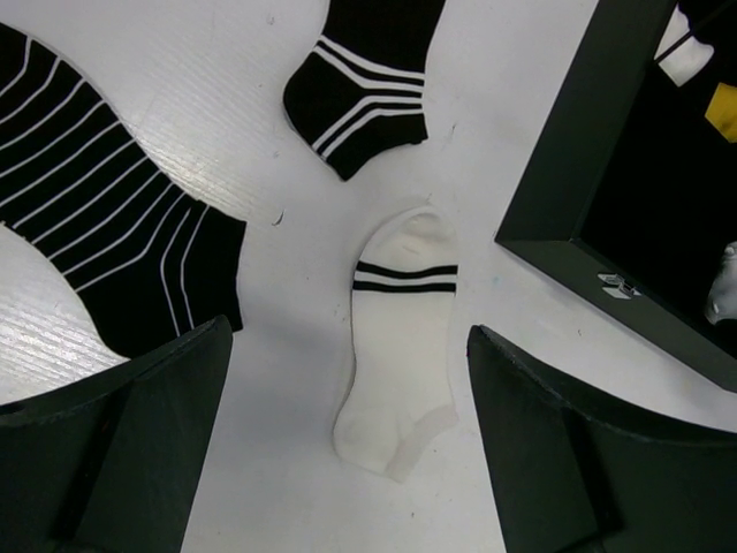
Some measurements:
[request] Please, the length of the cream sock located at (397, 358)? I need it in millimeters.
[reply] 193 mm
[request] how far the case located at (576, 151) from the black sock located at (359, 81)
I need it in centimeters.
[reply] 15.7 cm
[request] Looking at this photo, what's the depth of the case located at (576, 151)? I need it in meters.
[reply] 0.312 m
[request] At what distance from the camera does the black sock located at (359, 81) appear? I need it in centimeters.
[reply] 29.4 cm
